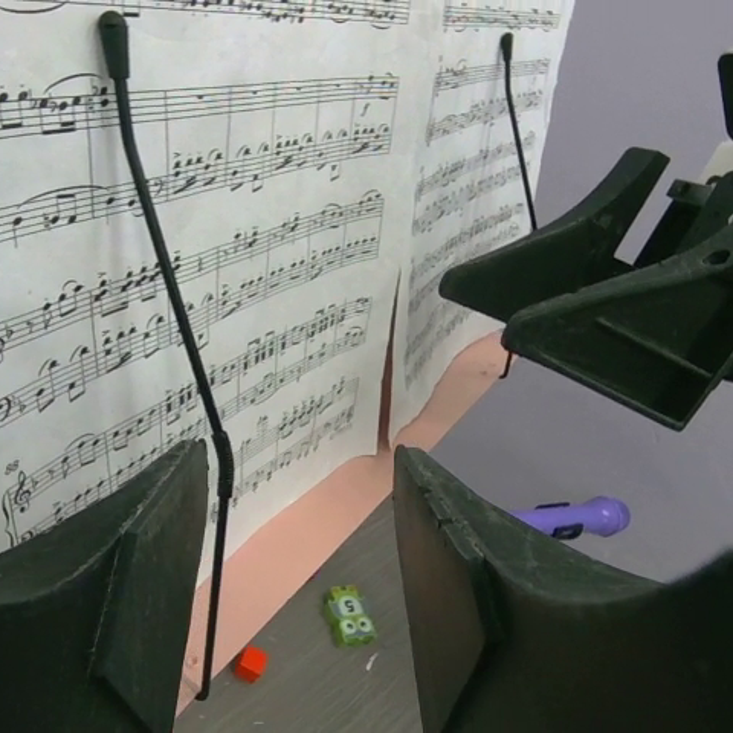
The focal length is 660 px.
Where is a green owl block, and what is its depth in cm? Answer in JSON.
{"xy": [347, 614], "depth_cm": 80.4}
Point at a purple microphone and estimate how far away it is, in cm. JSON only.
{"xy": [562, 519], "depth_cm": 75.4}
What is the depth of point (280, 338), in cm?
24.0
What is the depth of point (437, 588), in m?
0.093
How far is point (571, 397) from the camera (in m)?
0.889
